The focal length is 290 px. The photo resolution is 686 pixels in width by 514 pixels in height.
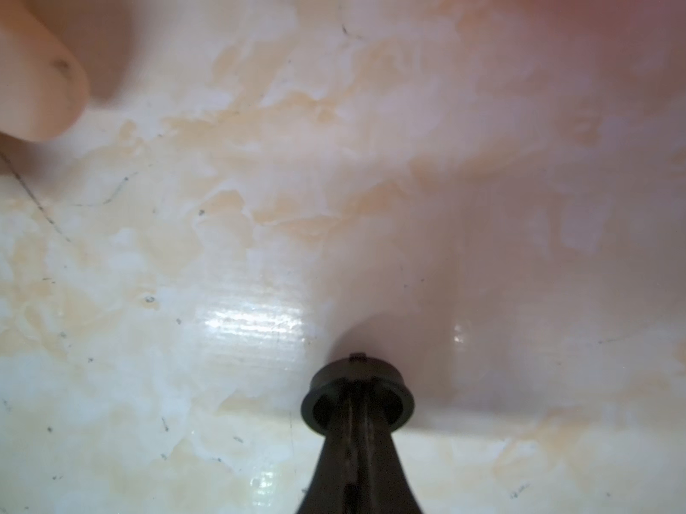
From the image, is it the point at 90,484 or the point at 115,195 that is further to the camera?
the point at 90,484

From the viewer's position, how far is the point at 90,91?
9.3 centimetres

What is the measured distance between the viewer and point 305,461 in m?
0.12

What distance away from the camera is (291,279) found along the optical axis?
0.334ft

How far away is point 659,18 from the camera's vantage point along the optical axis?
0.07 metres

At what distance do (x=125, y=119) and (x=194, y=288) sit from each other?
0.181 ft

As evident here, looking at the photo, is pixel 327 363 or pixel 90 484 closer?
pixel 327 363

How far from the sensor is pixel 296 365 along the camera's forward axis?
0.359 feet

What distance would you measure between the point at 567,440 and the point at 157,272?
0.16m

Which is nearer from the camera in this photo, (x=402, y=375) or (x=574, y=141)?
(x=574, y=141)

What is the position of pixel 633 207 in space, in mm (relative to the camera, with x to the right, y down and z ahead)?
(91, -14, 84)

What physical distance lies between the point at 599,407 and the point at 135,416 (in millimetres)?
176

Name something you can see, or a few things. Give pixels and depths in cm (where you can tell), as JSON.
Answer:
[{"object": "small black round plug", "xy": [359, 372], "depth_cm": 9.7}, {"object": "peach pig", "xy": [16, 80]}]

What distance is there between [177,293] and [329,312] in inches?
2.16

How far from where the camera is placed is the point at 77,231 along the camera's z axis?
0.11 m

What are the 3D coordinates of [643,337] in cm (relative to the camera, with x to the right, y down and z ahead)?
(10.2, 2.6, 9.3)

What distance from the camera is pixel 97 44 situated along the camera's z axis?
90mm

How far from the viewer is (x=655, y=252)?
87 mm
